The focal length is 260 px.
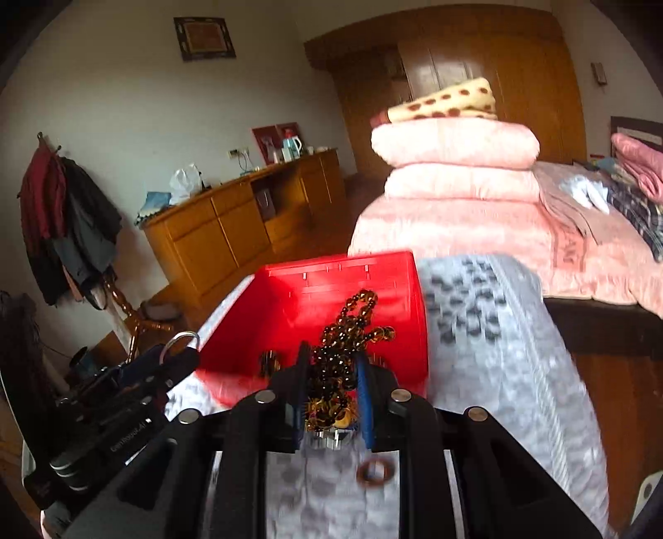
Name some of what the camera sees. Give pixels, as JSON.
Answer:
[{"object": "brown bead necklace", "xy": [344, 340]}, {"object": "small brown ring", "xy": [375, 473]}]

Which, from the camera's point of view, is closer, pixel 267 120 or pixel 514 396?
pixel 514 396

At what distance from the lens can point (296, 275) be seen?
414 millimetres

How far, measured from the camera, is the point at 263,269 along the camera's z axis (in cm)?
41.7

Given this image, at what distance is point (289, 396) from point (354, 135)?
4354mm

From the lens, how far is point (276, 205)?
226.8 centimetres

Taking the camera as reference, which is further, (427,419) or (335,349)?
(335,349)

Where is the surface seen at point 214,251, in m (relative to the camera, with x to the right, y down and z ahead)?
(-0.803, -0.212, 1.617)

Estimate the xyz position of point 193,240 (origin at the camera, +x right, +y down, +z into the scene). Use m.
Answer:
(-0.895, -0.276, 1.468)

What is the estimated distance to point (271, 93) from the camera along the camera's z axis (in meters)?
2.34

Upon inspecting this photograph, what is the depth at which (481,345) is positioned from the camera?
255 millimetres

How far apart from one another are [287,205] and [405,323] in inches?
85.87

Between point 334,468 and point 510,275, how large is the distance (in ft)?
1.23

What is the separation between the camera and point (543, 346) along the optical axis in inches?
8.51

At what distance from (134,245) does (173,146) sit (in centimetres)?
86.4

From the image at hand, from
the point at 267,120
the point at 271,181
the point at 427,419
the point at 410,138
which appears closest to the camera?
the point at 427,419

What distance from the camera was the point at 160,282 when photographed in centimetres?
167.8

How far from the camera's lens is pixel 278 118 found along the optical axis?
2.50 m
